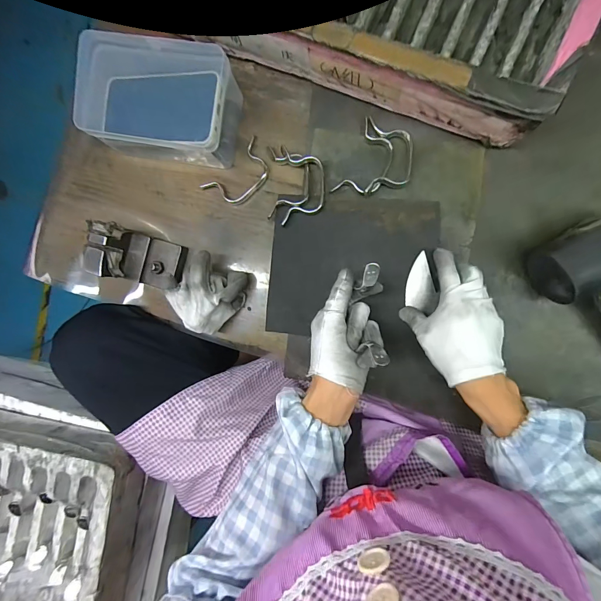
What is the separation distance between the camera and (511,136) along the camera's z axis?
37.3cm

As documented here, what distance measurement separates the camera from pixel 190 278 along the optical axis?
39.9cm

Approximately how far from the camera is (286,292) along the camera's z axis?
0.437 m

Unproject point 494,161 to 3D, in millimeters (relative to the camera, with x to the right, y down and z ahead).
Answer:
(236, -169, 410)

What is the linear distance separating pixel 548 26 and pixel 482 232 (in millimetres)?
239

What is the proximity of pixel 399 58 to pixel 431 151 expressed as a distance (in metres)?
0.124

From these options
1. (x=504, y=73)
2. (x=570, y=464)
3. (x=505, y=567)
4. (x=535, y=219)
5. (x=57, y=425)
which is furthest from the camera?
(x=57, y=425)

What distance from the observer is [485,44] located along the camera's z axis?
36.0 cm

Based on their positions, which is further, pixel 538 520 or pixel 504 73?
pixel 504 73

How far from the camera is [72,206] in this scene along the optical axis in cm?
48.2

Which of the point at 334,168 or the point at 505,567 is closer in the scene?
the point at 505,567

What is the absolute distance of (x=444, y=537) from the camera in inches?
8.70

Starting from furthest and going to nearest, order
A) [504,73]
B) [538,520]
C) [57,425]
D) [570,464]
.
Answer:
[57,425]
[504,73]
[570,464]
[538,520]

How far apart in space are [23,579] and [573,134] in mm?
893

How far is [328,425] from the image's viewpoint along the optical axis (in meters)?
0.333

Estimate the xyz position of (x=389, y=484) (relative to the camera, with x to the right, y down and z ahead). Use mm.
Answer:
(91, 189, 346)

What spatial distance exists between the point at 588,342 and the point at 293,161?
0.419 m

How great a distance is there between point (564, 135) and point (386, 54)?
0.239 meters

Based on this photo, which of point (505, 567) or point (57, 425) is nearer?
point (505, 567)

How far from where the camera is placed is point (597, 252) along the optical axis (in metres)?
0.335

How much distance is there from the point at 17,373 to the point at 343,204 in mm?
683

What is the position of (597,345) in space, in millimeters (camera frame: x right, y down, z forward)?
(355, 54, 403)

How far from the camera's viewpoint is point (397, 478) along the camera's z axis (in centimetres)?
35.2
